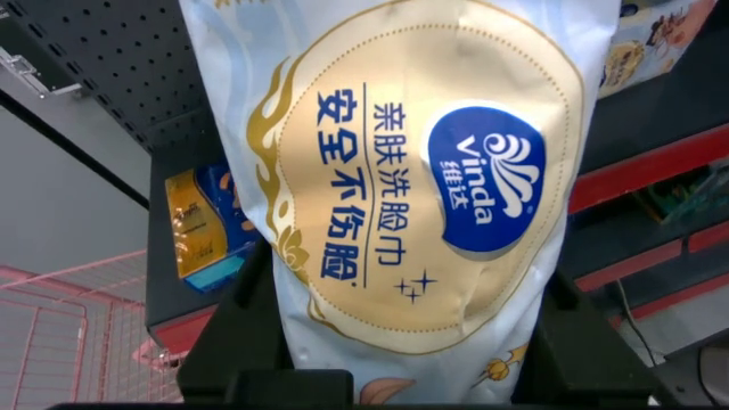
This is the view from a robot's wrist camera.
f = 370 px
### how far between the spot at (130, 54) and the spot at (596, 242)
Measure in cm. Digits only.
88.0

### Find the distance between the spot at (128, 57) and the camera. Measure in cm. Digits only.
47.1

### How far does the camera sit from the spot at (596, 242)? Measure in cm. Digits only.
78.0

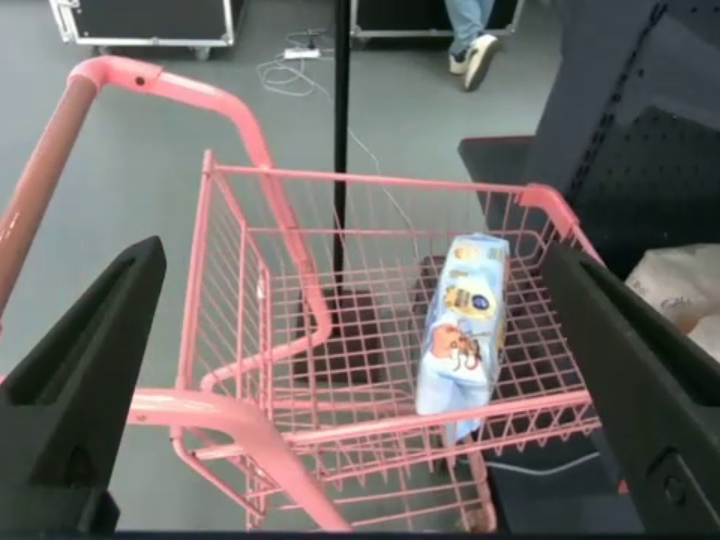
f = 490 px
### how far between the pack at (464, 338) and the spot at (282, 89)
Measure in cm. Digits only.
190.8

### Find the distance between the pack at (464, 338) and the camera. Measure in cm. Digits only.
51.4

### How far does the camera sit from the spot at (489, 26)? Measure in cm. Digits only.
207.0

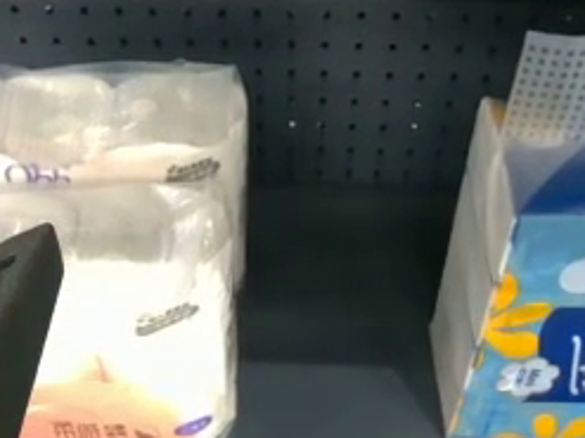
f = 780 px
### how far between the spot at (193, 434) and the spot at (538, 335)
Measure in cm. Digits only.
21.1

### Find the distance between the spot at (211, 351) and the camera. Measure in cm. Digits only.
42.1

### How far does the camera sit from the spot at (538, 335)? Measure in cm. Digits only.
40.5

